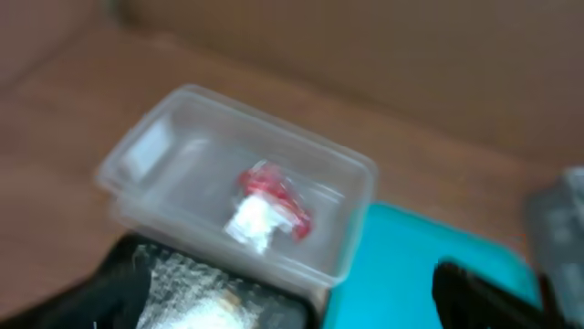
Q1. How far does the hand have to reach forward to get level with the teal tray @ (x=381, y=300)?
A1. 22.2 centimetres

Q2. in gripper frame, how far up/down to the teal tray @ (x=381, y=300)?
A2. 28.5 centimetres down

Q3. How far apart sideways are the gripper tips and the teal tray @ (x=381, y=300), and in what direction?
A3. 12.7 centimetres right

